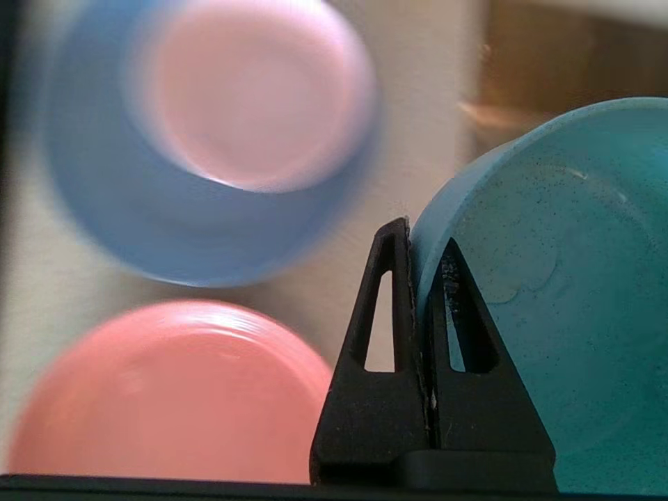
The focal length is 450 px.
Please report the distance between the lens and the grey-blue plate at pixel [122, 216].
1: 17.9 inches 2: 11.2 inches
2: 11.2 inches
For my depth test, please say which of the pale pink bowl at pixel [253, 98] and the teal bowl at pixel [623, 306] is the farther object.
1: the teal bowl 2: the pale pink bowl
2: the pale pink bowl
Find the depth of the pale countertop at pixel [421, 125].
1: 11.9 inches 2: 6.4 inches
1: 11.9 inches
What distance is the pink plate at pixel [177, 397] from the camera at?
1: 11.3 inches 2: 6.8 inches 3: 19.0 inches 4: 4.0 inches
1: 11.3 inches
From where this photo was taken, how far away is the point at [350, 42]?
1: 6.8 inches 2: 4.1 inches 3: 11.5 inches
3: 11.5 inches
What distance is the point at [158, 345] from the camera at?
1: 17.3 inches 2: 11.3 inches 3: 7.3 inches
2: 11.3 inches
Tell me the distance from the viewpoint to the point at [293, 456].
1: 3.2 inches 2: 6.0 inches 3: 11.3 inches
3: 11.3 inches
